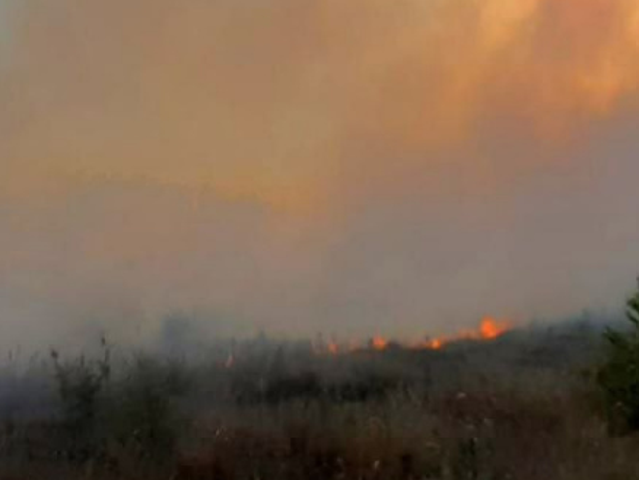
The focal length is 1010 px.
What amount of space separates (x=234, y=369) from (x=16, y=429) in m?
5.38

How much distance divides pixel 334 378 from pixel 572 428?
7.54 meters

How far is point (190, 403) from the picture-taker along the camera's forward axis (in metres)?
13.2

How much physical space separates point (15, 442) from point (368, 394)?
533 centimetres

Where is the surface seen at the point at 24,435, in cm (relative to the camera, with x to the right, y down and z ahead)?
(-334, 224, 1174)

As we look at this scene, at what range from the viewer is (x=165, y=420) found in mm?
10791

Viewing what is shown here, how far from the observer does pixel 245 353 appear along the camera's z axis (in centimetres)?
1917

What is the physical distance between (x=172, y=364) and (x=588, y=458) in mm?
6924

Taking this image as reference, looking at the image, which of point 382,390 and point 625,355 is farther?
point 382,390

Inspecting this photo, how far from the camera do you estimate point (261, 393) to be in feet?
50.7

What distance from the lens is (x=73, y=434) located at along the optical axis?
11.2m

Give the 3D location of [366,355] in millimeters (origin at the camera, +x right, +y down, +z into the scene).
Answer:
(1007, 2423, 20962)

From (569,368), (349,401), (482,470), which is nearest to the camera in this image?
(482,470)

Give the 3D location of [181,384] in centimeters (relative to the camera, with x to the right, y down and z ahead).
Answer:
(-177, 188, 1322)

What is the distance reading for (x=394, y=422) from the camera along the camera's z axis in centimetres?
1004

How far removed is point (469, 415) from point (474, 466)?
102 inches

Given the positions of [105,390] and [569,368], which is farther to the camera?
[569,368]

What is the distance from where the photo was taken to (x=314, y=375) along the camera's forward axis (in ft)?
55.9

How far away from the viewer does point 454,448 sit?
8.74 m

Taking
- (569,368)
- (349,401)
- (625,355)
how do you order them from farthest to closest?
(569,368) > (349,401) > (625,355)

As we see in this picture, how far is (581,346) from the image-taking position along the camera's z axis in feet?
70.9

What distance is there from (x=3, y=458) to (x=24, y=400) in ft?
15.3
